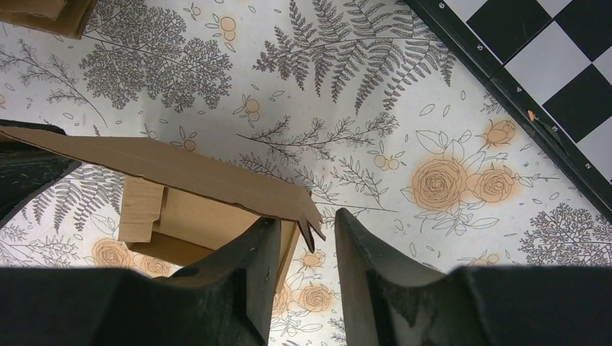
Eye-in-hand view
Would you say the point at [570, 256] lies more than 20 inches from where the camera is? Nope
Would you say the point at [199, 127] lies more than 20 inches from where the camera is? Nope
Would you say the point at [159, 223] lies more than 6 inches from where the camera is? Yep
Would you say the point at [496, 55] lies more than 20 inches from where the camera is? Nope
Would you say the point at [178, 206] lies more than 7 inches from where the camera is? Yep
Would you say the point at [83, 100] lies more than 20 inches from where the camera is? Nope
